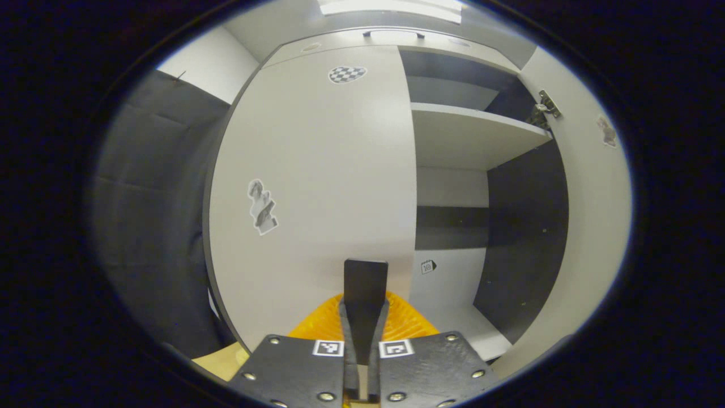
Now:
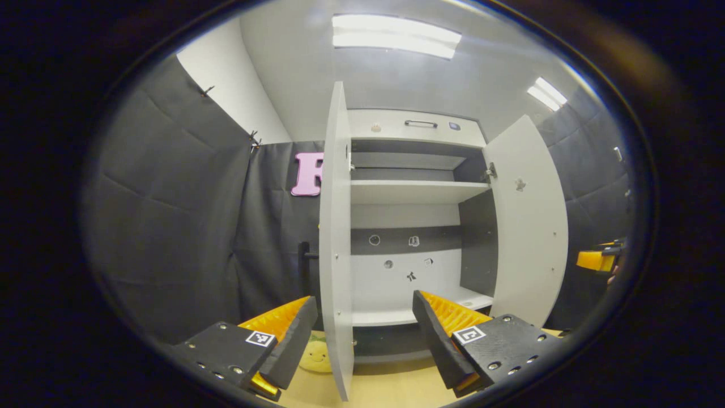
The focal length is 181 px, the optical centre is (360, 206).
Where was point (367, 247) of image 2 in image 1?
hidden
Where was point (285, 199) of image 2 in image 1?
hidden
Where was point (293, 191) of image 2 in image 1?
hidden
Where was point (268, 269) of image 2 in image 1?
hidden
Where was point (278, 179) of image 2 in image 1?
hidden
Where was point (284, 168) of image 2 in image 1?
hidden
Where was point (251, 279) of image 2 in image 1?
hidden
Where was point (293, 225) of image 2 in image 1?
hidden
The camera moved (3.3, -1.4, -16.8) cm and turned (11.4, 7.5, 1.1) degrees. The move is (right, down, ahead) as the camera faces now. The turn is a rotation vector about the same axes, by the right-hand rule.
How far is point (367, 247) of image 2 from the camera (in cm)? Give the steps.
Match in image 1: hidden, so can't triangulate
Depth ~ 62.8 cm
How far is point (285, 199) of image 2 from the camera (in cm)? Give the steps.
Match in image 1: hidden, so can't triangulate
Depth ~ 96.0 cm
